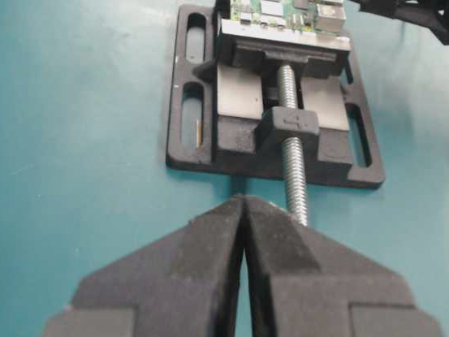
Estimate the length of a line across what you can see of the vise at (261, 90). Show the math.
Physical size ≈ 16.7 cm
Edge pixels: (171, 83), (366, 99)
Apparent size = sqrt((366 - 171)^2 + (99 - 83)^2) = 196 px
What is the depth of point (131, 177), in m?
0.359
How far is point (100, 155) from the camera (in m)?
0.365
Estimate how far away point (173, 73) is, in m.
0.420
